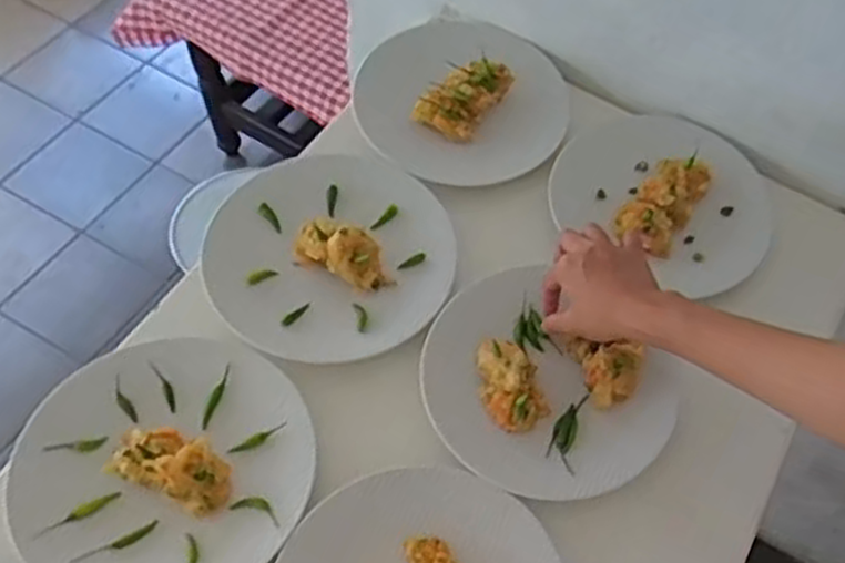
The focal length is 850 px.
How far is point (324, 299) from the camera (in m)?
0.689
